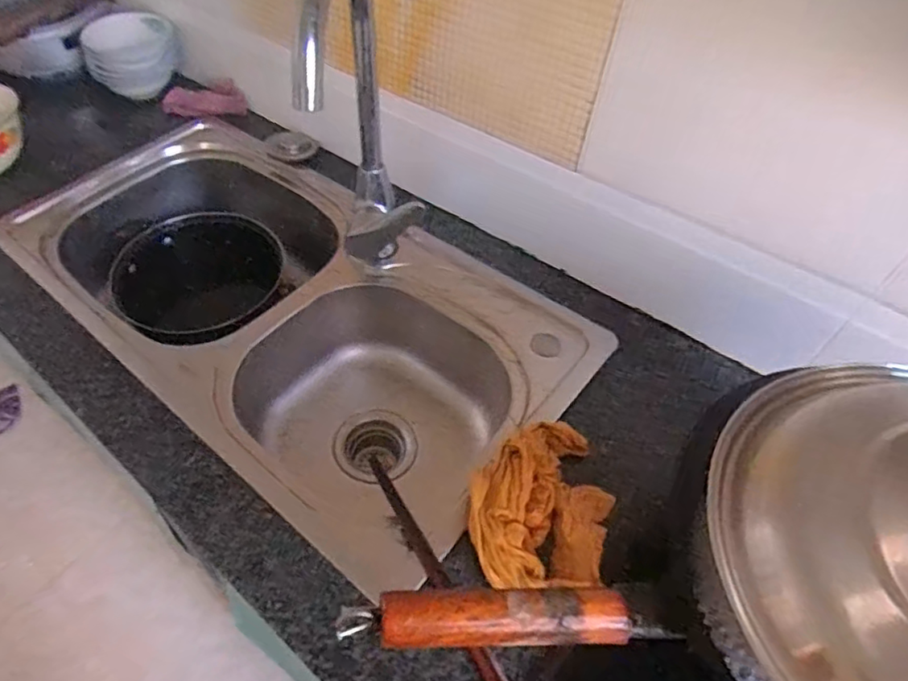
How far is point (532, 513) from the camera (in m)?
0.54
